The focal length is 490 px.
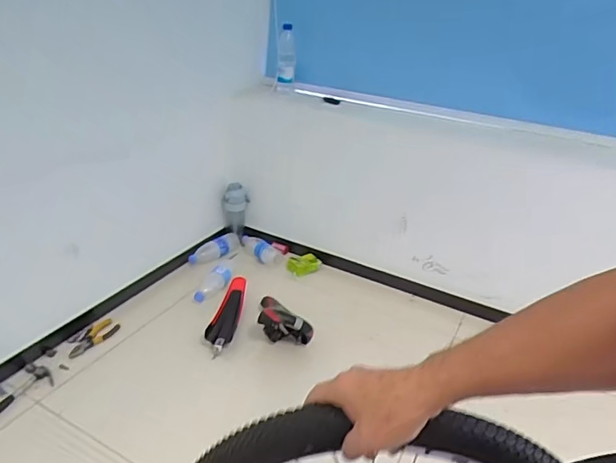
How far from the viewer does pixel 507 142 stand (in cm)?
134.2

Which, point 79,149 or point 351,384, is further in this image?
point 79,149

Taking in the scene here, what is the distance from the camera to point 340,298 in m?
1.548

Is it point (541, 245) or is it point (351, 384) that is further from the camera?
point (541, 245)

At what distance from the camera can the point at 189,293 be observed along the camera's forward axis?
1.467 meters

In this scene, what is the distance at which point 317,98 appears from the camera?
59.97 inches

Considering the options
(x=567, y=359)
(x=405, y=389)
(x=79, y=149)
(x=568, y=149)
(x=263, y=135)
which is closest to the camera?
(x=567, y=359)

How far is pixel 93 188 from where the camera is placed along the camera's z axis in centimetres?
146.2

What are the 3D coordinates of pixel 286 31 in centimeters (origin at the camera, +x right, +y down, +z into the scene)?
(-6.2, -57.2, 140.2)

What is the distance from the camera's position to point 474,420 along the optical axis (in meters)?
0.506

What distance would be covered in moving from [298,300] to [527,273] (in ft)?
2.337

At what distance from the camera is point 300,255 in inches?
68.42

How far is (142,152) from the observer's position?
1.471 metres

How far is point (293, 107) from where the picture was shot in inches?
59.29

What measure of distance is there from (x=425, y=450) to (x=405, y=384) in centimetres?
11.0

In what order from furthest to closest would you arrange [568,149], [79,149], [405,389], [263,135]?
1. [263,135]
2. [79,149]
3. [568,149]
4. [405,389]

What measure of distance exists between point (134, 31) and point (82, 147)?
1.158 ft

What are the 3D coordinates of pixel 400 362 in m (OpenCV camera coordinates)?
(0.267, 0.381, 1.419)

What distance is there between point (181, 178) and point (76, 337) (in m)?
0.568

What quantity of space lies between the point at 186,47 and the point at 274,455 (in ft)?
3.850

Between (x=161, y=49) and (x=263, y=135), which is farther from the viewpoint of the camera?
(x=263, y=135)

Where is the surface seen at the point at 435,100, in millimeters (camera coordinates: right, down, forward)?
(531, -547, 2036)

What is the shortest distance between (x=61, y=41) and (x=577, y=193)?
4.598 ft
